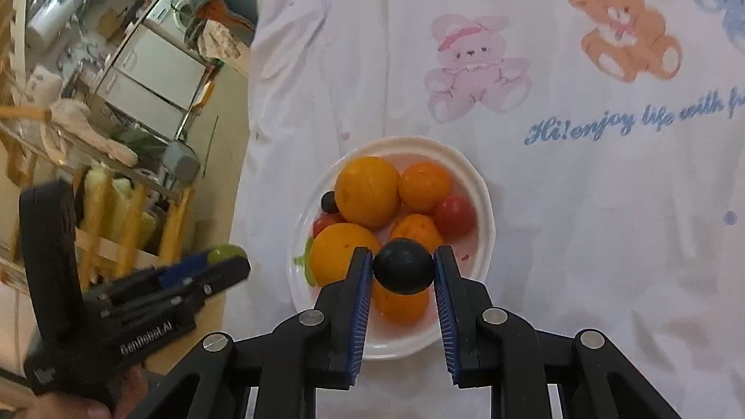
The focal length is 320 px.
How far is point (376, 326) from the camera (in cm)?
24.6
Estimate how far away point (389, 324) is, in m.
0.241
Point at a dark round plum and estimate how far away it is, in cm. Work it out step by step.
Location: (404, 265)
Edge pixels: (382, 248), (427, 288)
Size in pixels = sqrt((427 - 382)^2 + (288 - 248)^2) = 60 px
Actual size ≈ 2.3 cm
Distance = focal length * actual size / size in pixels = 320 * 2.3 / 60 = 12.3 cm
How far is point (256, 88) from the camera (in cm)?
47.4
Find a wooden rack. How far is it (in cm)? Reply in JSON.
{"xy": [127, 229], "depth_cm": 114.7}
